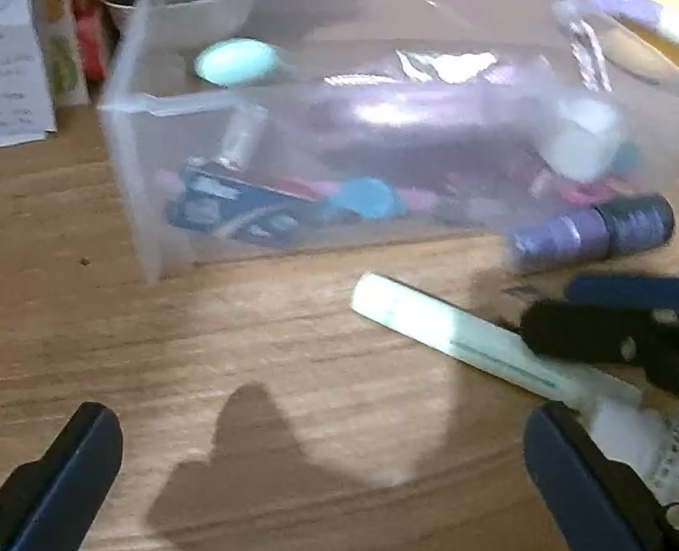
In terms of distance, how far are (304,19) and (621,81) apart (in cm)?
18.6

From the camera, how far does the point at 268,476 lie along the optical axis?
14.5 cm

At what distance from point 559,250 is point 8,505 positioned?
0.660 ft

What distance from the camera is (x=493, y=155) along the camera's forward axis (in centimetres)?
18.5

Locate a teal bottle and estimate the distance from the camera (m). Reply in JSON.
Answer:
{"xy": [234, 61], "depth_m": 0.126}

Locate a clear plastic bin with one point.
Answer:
(172, 243)

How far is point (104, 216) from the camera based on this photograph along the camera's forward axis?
0.214 metres

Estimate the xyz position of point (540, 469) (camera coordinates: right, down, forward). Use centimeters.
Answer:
(4.4, 4.2, 10.2)

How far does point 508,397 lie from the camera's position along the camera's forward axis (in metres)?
0.168

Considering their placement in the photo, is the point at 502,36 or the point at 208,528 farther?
the point at 502,36

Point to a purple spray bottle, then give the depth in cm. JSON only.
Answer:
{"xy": [592, 232], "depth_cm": 19.9}

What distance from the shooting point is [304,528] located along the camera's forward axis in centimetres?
13.5

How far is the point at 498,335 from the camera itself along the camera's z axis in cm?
17.1

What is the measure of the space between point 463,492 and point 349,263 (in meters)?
0.099

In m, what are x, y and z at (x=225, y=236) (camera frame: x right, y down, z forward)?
(-0.041, -0.014, 0.187)

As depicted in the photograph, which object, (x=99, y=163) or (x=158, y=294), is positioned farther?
(x=99, y=163)

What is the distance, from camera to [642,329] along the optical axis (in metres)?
0.123

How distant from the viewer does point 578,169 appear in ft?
0.661

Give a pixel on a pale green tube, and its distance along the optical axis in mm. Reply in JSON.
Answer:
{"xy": [452, 340], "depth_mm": 175}

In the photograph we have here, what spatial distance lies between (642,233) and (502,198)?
0.068 m
